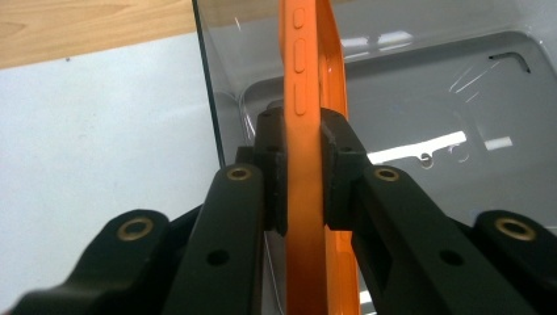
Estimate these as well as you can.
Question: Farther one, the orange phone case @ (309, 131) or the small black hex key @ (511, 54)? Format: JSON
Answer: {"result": "small black hex key"}

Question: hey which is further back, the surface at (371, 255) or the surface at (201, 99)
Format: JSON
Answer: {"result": "surface at (201, 99)"}

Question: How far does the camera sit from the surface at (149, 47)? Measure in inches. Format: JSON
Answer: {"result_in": 8.6}

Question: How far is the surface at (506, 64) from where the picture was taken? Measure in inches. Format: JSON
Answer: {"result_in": 8.0}

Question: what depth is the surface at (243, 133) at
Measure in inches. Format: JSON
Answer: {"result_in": 7.7}

